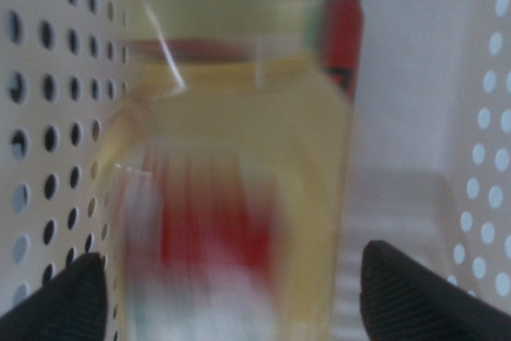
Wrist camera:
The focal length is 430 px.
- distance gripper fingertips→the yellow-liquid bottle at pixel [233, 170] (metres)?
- 0.100 m.
